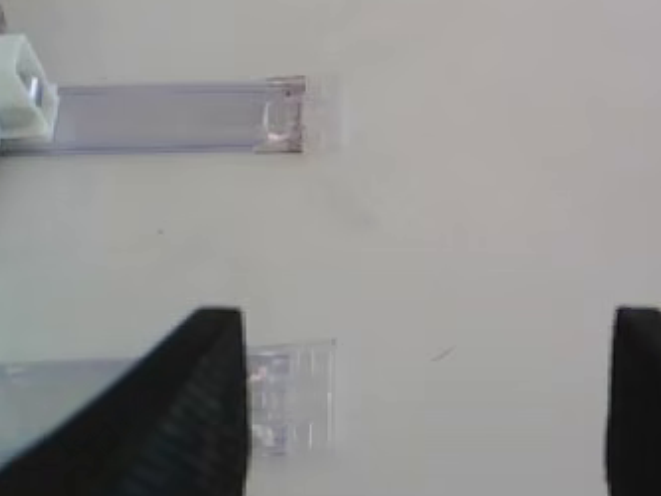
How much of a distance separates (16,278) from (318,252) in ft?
0.360

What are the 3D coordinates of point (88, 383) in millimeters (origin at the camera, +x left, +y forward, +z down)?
(82, 348, 46)

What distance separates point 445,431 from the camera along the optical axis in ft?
1.087

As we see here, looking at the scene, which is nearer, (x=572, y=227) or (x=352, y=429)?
(x=352, y=429)

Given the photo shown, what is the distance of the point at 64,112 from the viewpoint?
16.29 inches

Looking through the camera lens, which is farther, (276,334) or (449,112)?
(449,112)

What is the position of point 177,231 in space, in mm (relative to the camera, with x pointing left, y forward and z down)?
(58, 380, -7)

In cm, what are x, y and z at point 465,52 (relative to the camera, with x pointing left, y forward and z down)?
(-6.0, 42.3, -8.7)

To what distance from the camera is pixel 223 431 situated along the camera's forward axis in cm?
11.1

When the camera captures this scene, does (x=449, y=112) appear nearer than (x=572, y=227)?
No

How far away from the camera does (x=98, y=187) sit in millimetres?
393

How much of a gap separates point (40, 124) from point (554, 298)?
213 mm

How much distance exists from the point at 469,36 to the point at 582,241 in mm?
116

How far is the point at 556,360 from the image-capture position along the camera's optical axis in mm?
343

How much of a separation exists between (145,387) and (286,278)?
0.877 feet

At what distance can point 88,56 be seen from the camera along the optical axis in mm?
431

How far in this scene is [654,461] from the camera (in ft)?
0.333

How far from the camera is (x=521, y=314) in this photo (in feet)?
1.159

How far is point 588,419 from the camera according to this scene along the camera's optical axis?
0.330 m

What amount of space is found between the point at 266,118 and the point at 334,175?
4.2 cm

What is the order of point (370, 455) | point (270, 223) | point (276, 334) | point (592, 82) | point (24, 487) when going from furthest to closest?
point (592, 82), point (270, 223), point (276, 334), point (370, 455), point (24, 487)

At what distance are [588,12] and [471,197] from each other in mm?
120

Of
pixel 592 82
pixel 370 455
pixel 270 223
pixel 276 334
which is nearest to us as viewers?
pixel 370 455
